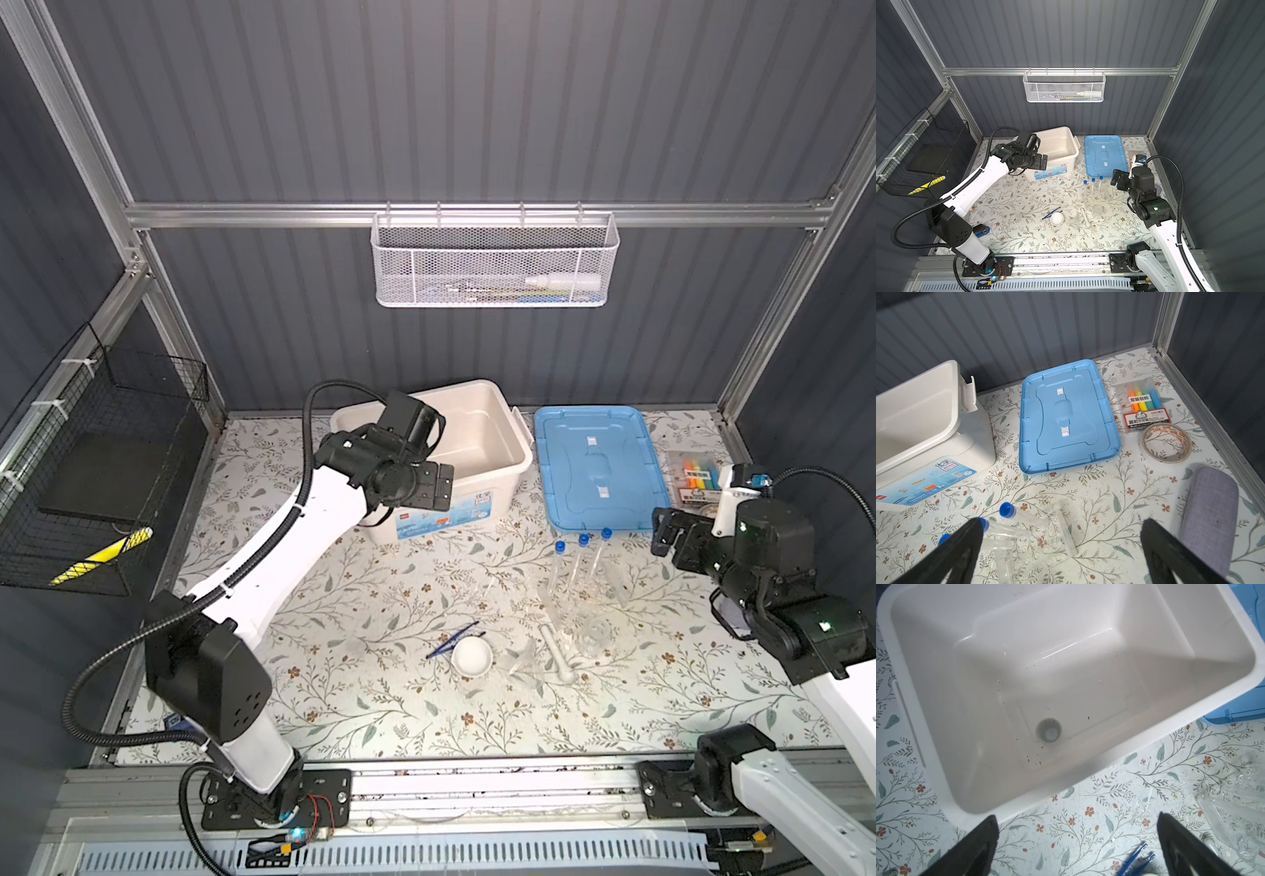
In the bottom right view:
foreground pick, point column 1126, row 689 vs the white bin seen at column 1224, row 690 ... The white bin seen at column 1224, row 690.
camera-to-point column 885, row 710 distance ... 333mm.
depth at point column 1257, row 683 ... 144mm.
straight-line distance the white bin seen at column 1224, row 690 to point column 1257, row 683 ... 33mm.
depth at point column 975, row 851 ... 76mm.
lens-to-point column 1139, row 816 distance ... 294mm.
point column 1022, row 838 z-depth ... 297mm.
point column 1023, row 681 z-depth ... 327mm.
